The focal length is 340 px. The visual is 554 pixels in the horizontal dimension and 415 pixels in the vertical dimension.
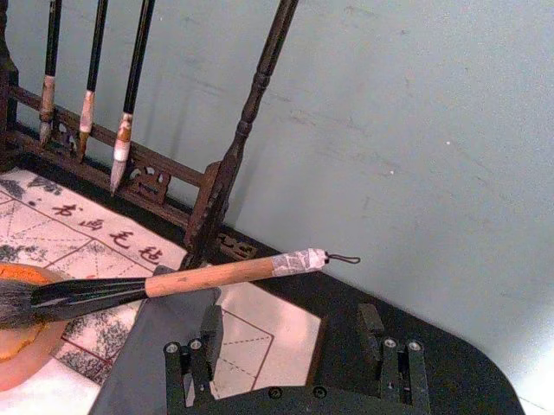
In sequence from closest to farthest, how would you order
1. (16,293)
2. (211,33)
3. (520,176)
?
(16,293), (520,176), (211,33)

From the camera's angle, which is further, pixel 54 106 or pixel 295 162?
pixel 295 162

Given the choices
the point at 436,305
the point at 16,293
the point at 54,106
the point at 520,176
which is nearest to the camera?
the point at 16,293

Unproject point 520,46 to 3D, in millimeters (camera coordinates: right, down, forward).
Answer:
(226, -149, 311)

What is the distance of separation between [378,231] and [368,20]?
0.231 metres

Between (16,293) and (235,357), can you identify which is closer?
(16,293)

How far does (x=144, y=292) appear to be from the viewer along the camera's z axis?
0.214 meters

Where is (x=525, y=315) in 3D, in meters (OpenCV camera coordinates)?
(0.297, 0.128, 0.401)

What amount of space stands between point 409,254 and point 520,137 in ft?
0.555

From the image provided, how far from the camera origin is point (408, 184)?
38.4 cm

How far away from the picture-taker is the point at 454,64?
330 millimetres

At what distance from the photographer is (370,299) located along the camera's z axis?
1.415 feet

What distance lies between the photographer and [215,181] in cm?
30.1

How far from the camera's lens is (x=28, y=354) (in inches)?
8.42

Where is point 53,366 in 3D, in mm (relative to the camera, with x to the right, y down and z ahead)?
(-147, 105, 223)

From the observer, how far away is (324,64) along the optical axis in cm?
36.3

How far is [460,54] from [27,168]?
489 mm

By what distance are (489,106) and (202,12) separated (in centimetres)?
32.0

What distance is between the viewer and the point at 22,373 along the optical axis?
0.209 metres

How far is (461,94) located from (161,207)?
31.7 centimetres

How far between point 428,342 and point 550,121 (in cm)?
26.7

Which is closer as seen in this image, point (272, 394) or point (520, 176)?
point (272, 394)

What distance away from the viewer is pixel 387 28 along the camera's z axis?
335mm
